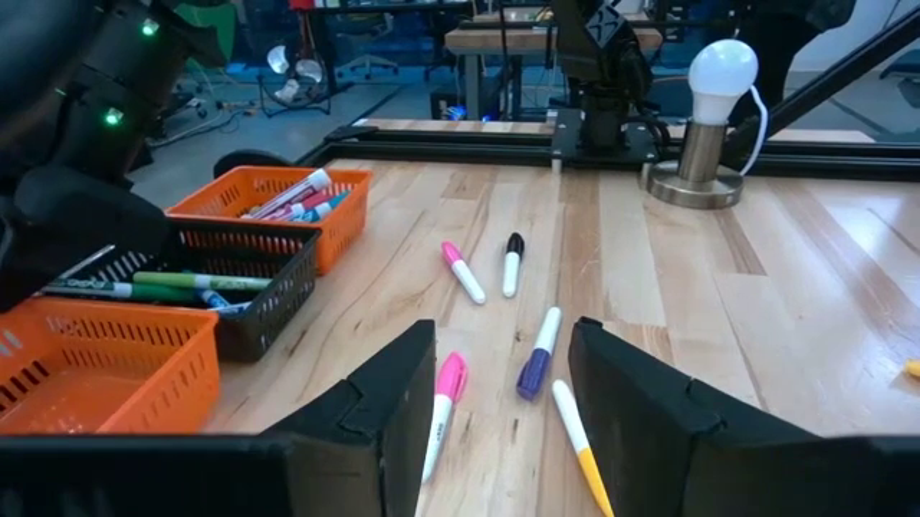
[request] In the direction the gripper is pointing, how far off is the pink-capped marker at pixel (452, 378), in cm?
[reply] 14.5 cm
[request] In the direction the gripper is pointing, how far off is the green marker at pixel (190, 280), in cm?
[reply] 22.9 cm
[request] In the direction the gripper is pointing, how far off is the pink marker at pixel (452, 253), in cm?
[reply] 28.7 cm
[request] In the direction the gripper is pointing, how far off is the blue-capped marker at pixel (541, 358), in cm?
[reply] 15.7 cm
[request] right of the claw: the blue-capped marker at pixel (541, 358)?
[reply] Yes
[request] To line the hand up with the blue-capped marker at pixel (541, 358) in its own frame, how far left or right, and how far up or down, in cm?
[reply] Right: 3.8 cm and down: 10.0 cm
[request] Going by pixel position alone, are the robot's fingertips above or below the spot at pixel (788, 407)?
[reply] Above
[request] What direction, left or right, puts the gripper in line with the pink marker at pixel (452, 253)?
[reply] Left
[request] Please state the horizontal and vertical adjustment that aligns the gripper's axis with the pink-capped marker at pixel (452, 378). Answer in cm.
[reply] Left: 1.7 cm and down: 10.7 cm
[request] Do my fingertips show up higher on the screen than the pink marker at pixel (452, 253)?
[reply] No
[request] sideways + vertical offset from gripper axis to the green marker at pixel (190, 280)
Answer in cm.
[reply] Left: 21.9 cm and down: 7.8 cm
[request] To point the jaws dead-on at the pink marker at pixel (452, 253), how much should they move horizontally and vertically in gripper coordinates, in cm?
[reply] Left: 2.1 cm and down: 7.5 cm
